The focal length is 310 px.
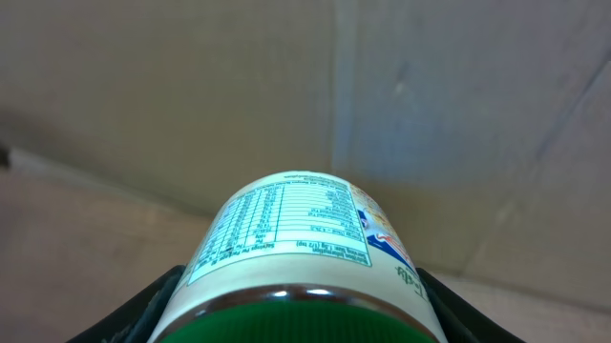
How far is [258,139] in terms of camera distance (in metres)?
0.274

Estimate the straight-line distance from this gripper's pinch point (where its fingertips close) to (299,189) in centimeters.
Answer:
2.9

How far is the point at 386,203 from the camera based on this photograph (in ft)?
0.926

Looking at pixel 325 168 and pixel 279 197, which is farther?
pixel 325 168

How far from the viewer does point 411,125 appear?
0.213m

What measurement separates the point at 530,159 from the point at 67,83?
0.405m

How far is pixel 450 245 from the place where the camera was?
298mm

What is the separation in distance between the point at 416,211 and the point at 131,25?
275 mm

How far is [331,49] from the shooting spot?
0.191 meters

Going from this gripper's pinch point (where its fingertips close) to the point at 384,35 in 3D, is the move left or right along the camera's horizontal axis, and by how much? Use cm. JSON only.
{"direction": "right", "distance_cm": 4.6}

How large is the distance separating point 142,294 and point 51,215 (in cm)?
47.3

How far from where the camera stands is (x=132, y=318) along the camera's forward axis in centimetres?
6.2

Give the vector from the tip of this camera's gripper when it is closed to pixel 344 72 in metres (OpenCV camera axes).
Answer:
(0.027, -0.098, 0.105)

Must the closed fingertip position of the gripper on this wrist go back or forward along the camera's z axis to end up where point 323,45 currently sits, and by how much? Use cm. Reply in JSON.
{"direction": "forward", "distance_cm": 9.6}

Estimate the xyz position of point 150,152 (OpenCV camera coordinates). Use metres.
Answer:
(-0.174, -0.020, 0.352)

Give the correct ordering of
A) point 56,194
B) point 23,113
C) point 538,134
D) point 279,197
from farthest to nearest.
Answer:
1. point 56,194
2. point 23,113
3. point 538,134
4. point 279,197

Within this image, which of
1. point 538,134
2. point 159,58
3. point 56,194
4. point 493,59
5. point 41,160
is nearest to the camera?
point 493,59

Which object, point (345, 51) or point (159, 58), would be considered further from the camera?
point (159, 58)

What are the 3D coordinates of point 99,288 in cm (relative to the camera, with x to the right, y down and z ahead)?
(-23.2, 13.5, 35.1)

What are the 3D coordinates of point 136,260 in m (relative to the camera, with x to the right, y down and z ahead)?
(-0.201, 0.109, 0.371)

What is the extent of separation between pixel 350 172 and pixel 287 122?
0.229 ft

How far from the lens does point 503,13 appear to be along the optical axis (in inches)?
5.91

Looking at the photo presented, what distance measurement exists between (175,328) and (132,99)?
0.281m

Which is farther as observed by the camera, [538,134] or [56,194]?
[56,194]

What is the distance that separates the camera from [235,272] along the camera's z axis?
0.225ft

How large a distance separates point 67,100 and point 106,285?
21.0cm

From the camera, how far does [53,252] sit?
387mm
